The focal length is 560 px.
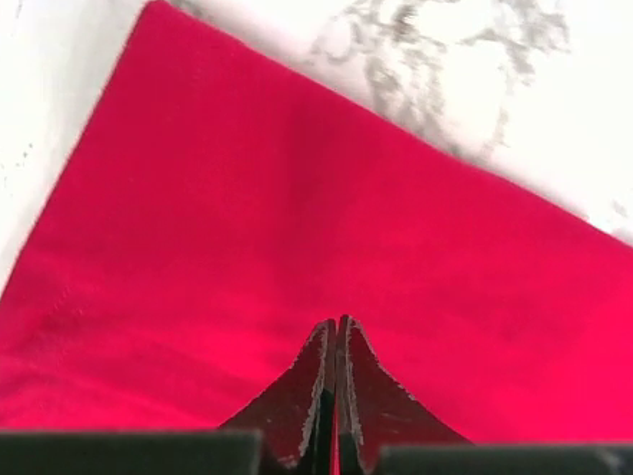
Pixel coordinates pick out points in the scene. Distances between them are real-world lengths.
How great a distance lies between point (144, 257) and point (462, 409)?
11.7 cm

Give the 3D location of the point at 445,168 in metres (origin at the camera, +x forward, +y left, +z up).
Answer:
(0.166, -0.038, 0.020)

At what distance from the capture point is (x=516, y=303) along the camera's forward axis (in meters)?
0.181

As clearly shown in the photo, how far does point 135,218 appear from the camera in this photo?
16.3 centimetres

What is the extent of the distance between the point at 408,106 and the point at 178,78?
0.209 feet

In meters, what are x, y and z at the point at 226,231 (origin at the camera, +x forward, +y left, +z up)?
(0.165, 0.026, 0.002)

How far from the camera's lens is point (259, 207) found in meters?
0.164

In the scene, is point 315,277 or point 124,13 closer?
point 124,13

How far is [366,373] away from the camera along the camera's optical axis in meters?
0.103

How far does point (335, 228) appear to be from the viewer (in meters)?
0.168

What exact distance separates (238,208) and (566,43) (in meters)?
0.105

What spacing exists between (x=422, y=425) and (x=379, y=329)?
0.100 metres

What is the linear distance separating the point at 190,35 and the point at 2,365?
111 mm

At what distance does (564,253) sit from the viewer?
17.7 centimetres

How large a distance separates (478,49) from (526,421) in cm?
12.7

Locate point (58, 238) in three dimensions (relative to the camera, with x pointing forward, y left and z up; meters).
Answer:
(0.163, 0.073, -0.001)

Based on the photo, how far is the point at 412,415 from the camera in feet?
0.274

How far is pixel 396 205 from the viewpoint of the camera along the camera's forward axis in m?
0.167

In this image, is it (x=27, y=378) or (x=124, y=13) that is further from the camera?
(x=27, y=378)

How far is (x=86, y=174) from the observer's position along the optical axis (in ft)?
0.521
